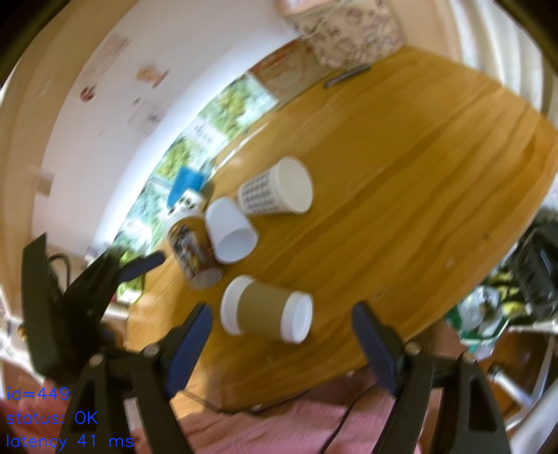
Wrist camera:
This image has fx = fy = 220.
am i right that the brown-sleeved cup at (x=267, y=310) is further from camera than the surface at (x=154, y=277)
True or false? false
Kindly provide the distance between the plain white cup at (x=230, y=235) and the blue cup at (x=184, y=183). 236 millimetres
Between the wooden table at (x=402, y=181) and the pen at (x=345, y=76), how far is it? 280 millimetres
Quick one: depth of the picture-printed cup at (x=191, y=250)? 303 millimetres
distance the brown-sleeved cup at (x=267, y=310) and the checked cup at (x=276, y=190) 131 millimetres
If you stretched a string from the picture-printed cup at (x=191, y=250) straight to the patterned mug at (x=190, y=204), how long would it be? 130 millimetres
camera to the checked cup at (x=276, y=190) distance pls 244 millimetres
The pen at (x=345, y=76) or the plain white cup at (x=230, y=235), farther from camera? the pen
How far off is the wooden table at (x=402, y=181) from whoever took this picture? 223 millimetres
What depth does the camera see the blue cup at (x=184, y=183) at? 434 millimetres
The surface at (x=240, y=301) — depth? 212 millimetres
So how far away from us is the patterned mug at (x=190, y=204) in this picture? 397 millimetres
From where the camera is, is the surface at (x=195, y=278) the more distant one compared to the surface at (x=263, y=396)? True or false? true
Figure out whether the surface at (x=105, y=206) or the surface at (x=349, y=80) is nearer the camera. the surface at (x=349, y=80)
